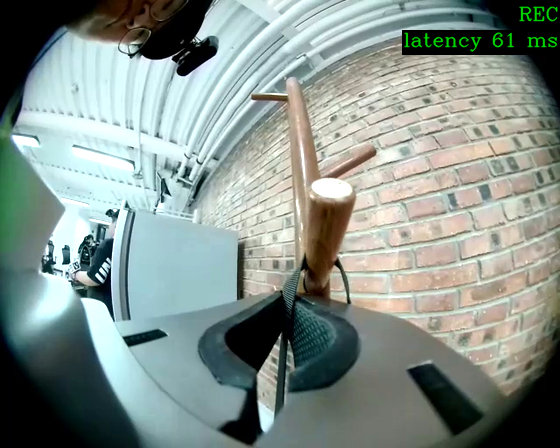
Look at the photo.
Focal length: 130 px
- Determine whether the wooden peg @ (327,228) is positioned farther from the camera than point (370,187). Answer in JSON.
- {"result": false}
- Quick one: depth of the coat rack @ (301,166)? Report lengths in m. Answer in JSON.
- {"result_m": 0.140}
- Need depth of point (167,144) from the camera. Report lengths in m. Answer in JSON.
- {"result_m": 1.393}
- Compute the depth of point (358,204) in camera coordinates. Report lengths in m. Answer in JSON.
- {"result_m": 0.357}
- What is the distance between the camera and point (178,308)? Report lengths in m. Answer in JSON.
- {"result_m": 0.393}
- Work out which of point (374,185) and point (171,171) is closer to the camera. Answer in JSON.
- {"result": "point (374,185)"}
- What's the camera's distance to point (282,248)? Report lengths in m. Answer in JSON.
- {"result_m": 0.539}
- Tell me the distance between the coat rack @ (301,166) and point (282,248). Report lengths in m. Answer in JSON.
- {"result_m": 0.433}
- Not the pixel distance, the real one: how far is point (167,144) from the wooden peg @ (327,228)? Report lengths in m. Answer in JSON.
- {"result_m": 2.419}
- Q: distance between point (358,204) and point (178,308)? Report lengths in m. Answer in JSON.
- {"result_m": 0.752}
